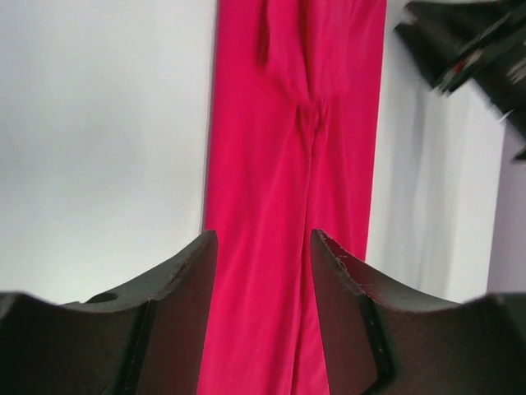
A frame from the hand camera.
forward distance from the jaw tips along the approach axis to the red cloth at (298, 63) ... 0.18 metres
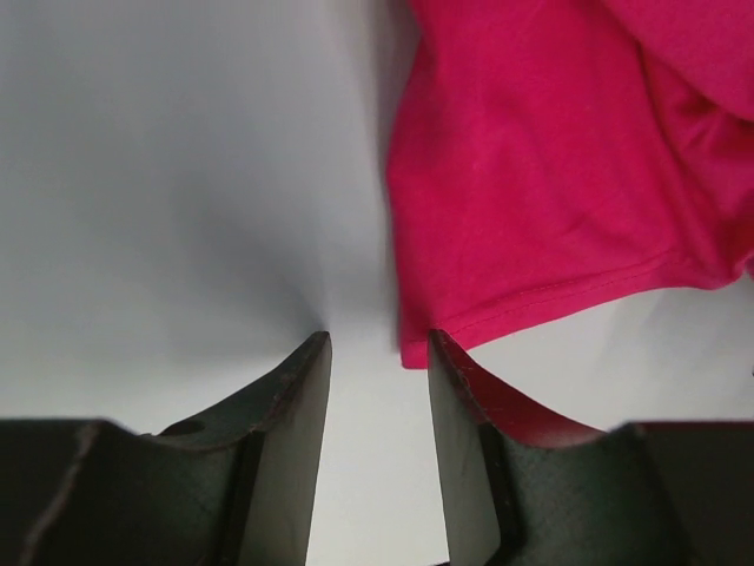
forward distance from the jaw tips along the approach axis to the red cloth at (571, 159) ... 0.04 metres
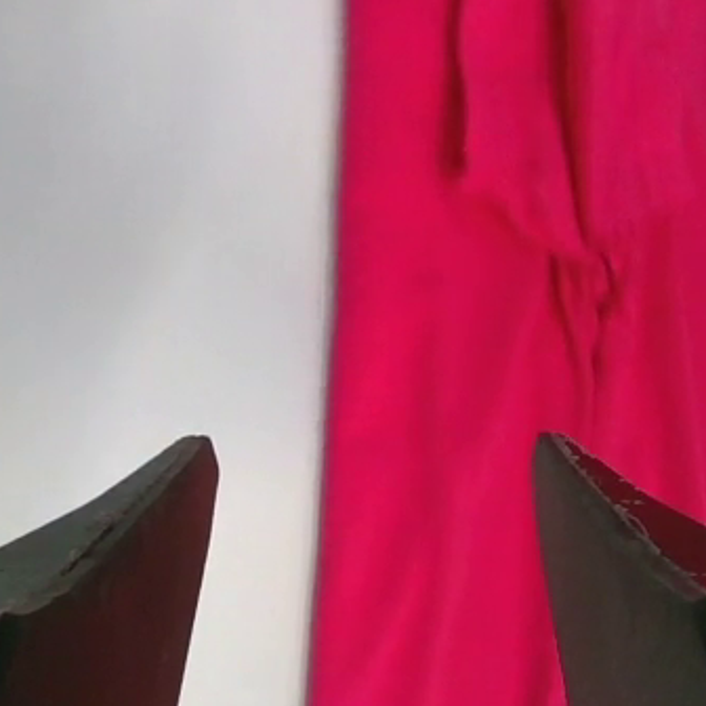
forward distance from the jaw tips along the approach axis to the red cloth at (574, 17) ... 0.17 metres
